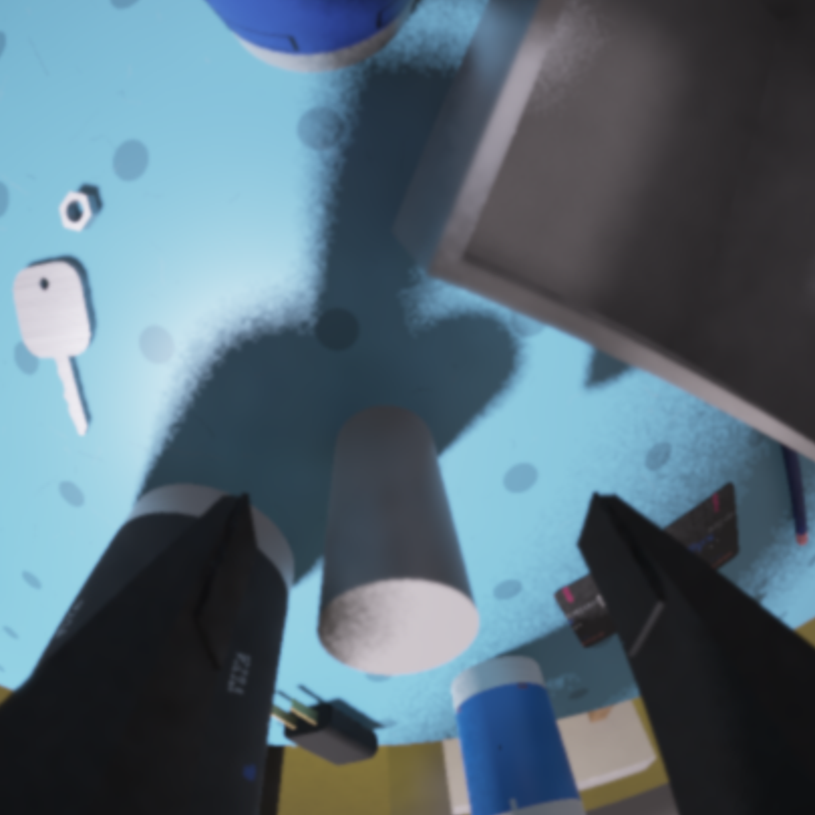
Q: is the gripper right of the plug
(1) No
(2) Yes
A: (2) Yes
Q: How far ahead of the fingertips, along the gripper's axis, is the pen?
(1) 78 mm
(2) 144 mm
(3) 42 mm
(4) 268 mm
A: (3) 42 mm
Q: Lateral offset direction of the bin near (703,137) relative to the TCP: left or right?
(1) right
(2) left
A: (1) right
